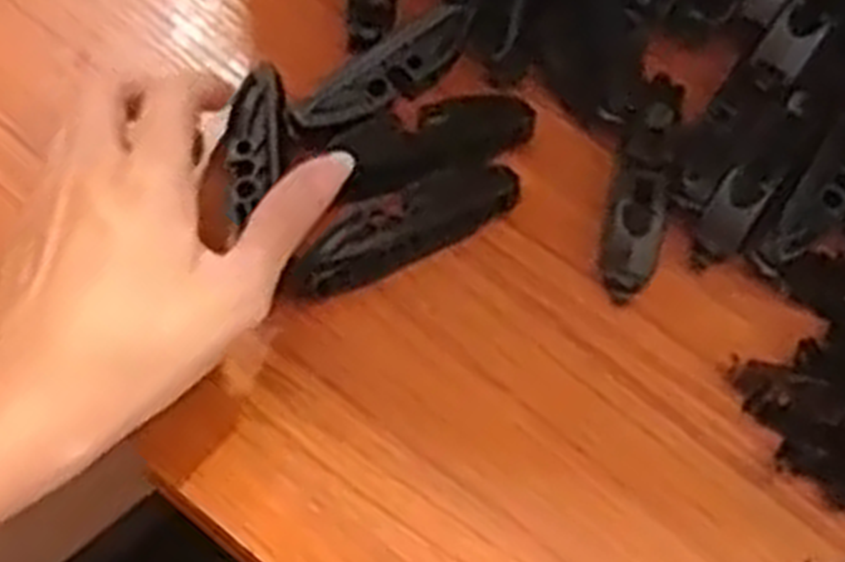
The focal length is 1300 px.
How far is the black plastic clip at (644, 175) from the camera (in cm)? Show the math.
Edges: (664, 75), (618, 303)
True span ~ 7.6 cm
Span in the image = sqrt((664 - 618)**2 + (303 - 75)**2) = 233 px
Distance = focal length * true span / span in the image = 1300 * 7.6 / 233 = 42.4 cm
